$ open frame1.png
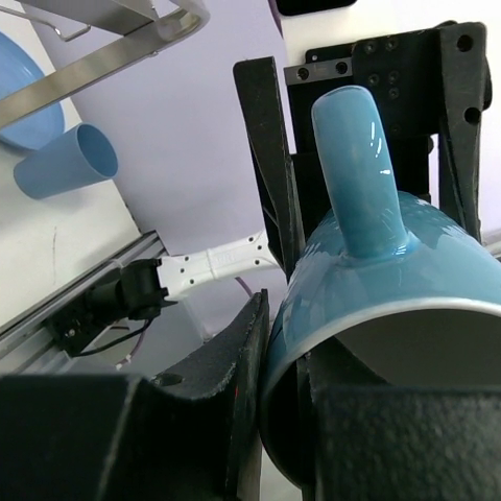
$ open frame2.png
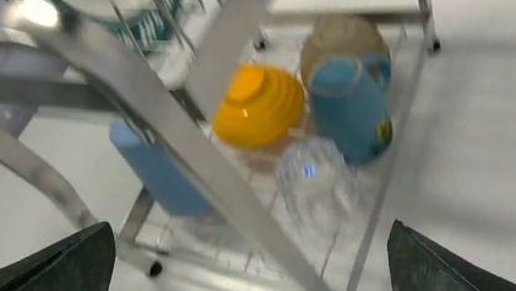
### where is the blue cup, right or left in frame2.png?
right

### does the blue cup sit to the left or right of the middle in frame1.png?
left

